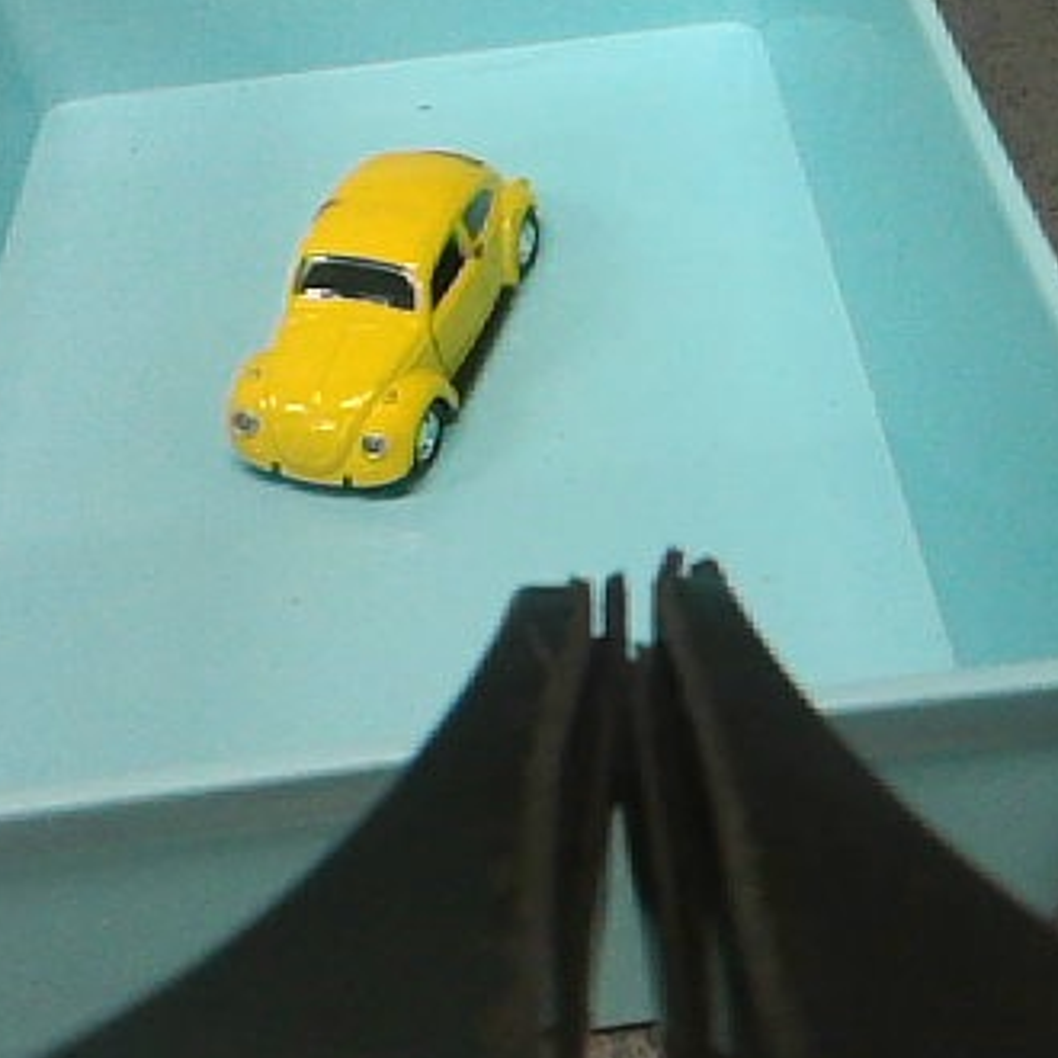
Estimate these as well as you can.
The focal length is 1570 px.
For the yellow beetle, the width is 0.042 m.
The object referred to as the yellow beetle is roughly 0.090 m long.
